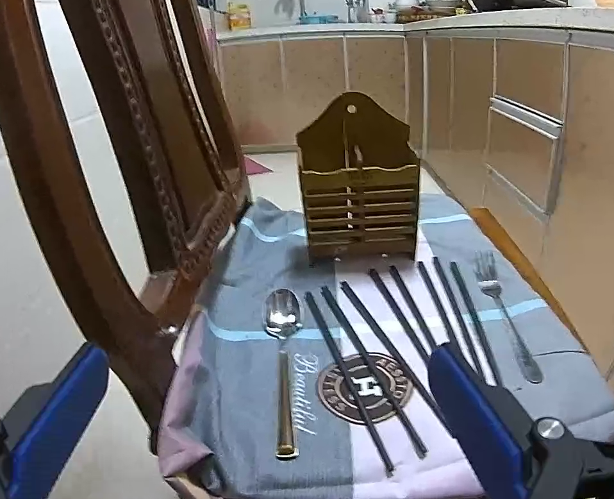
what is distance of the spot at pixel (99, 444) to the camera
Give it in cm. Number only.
67.4
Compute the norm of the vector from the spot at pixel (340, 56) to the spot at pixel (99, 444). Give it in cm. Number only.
221.1
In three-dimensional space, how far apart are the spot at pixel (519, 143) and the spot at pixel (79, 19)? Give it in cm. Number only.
108.7
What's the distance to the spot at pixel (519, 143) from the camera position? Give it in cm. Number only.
97.5
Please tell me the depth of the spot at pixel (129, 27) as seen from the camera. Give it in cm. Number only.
28.1
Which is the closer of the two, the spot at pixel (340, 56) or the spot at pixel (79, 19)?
spot at pixel (79, 19)
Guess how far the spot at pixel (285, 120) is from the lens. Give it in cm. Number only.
233.8
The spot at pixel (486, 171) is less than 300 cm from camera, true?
Yes.
